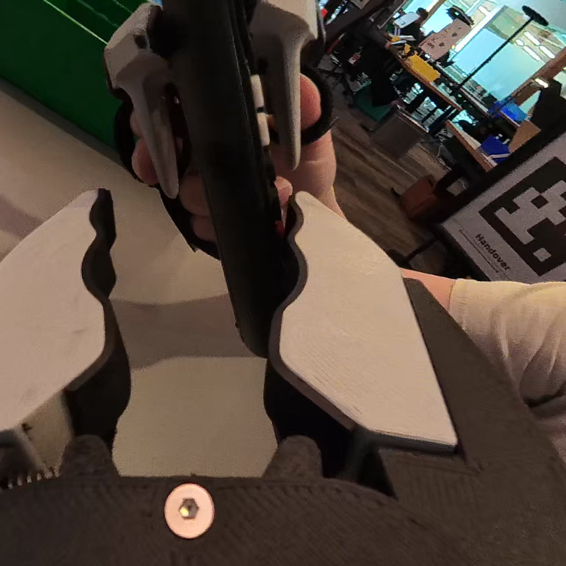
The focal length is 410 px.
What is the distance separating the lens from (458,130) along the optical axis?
3299 millimetres

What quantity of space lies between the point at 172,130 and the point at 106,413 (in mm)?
104

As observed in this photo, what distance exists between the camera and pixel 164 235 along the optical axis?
0.39 meters

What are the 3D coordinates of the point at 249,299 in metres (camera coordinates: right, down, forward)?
(-0.012, 0.005, 0.135)

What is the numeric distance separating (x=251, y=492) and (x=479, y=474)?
33 millimetres

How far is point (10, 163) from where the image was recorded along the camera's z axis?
1.009 feet

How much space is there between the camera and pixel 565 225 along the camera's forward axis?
816 millimetres

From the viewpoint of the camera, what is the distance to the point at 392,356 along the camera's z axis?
0.08 metres

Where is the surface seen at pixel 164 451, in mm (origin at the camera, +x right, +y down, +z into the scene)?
(-80, 106, 274)

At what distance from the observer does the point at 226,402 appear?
1.092ft

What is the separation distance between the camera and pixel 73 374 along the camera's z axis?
6.7 centimetres

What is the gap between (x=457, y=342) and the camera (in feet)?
0.29

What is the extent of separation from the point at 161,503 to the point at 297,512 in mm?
16

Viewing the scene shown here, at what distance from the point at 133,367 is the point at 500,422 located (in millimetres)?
259

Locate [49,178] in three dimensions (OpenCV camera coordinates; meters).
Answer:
(-0.209, -0.092, 0.328)

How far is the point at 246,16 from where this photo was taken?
99 mm
